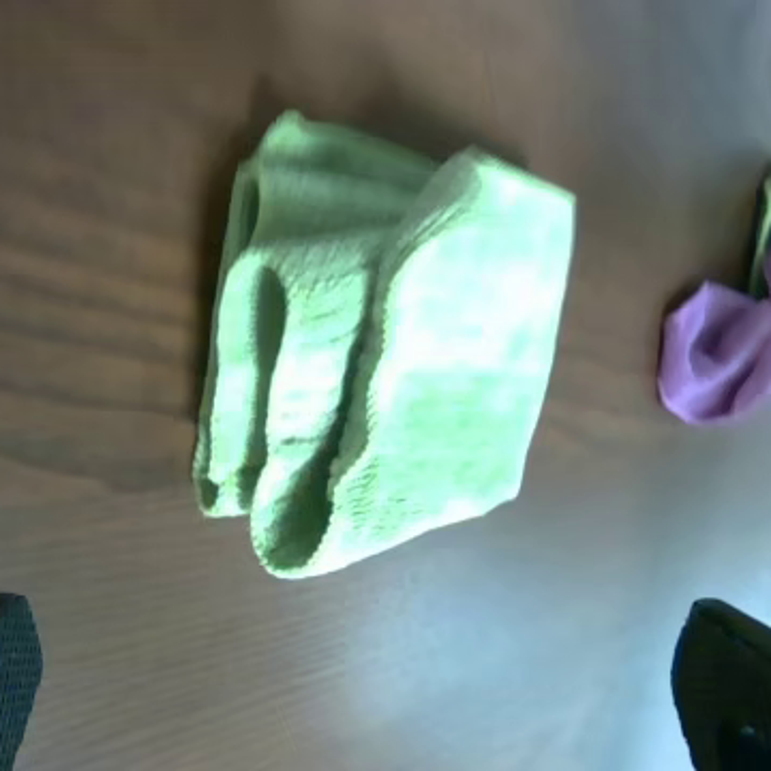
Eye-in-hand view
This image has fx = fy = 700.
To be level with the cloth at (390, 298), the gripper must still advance 111 mm.
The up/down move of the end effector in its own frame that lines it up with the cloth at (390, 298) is 10 mm up.
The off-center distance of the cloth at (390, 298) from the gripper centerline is 12 mm to the right.
